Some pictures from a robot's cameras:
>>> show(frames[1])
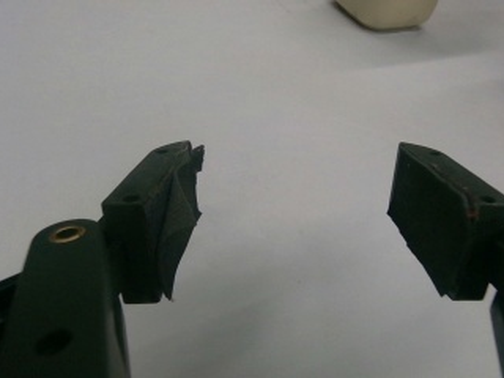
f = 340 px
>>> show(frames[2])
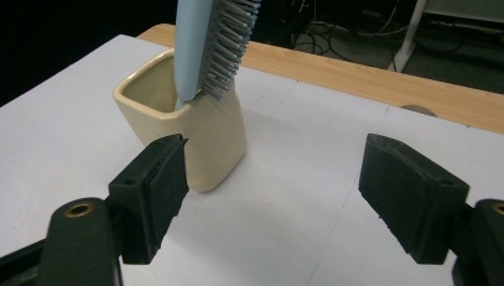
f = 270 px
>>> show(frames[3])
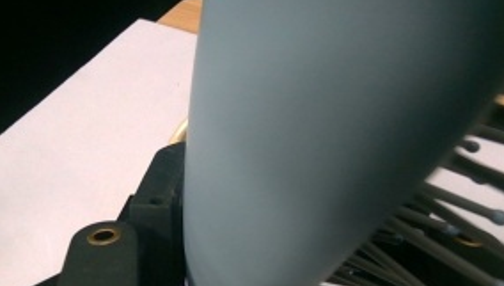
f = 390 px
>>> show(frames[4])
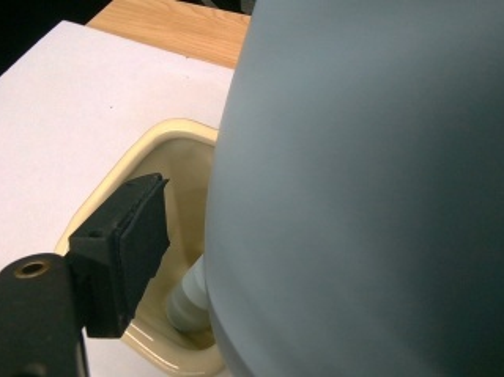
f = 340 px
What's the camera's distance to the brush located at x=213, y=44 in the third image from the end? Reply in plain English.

It's roughly 15.5 cm from the lens.

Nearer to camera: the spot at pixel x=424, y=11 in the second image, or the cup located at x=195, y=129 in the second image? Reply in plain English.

The cup located at x=195, y=129 in the second image sits closer.

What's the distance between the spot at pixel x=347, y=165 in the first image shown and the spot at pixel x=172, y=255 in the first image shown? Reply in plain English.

approx 12.5 cm

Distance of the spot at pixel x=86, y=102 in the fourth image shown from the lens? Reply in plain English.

Roughly 32.8 cm.

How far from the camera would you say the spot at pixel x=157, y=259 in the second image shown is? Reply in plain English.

Its depth is about 23.2 cm.

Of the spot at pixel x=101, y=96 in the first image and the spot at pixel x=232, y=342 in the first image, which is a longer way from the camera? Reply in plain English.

Probably the spot at pixel x=101, y=96 in the first image.

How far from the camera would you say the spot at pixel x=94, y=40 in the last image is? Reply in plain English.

Maybe 38.0 cm.

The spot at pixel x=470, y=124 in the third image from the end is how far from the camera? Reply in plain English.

31.3 cm or so.

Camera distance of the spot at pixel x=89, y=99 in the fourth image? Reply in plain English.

The camera is 33.0 cm from the spot at pixel x=89, y=99 in the fourth image.

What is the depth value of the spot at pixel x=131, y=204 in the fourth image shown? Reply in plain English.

Approximately 8.7 cm.

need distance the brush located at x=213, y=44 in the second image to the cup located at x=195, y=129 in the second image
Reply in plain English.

roughly 7.1 cm

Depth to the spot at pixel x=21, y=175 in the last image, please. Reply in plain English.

That's 29.5 cm.

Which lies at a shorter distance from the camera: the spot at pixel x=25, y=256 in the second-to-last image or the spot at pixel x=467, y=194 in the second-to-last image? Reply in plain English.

The spot at pixel x=467, y=194 in the second-to-last image is closer.

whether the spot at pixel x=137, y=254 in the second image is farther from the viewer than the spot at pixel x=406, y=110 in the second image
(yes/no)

no

